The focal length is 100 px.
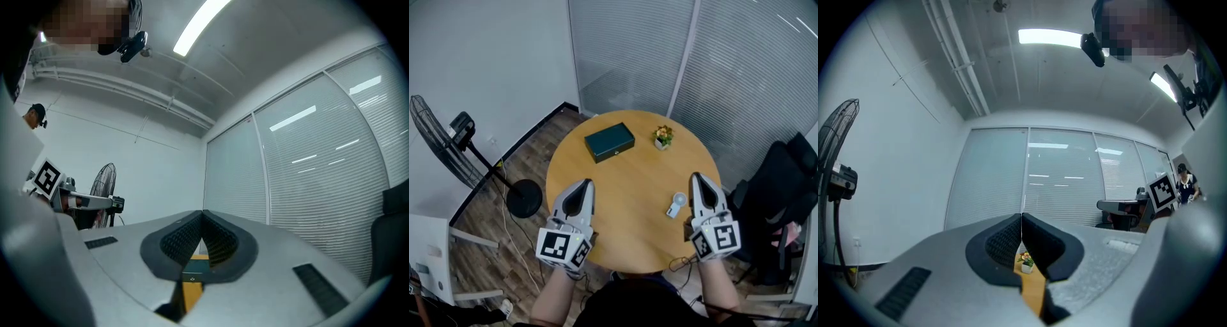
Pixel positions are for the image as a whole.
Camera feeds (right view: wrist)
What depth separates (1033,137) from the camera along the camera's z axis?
151.1 cm

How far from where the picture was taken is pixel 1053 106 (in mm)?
1761

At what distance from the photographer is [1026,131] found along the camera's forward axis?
1574mm

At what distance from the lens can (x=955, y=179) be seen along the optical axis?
52.93 inches

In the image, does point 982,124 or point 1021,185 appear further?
point 982,124

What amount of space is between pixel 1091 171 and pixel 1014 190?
1.101 metres

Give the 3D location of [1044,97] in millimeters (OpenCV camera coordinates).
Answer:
(521, -1503, 1908)

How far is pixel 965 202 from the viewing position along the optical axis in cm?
119.0

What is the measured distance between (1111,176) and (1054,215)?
1029mm

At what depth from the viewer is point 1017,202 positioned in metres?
1.137

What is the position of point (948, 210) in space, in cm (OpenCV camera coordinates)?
(-108.3, 69.0, 115.7)

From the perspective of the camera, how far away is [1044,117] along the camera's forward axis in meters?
1.638

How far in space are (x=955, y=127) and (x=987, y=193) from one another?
1.419 m

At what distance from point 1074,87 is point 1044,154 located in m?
1.965

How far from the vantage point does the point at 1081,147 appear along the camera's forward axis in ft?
4.435

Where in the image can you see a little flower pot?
[1026, 261]

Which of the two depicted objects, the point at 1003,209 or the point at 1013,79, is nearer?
the point at 1003,209

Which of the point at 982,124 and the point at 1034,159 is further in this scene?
the point at 982,124
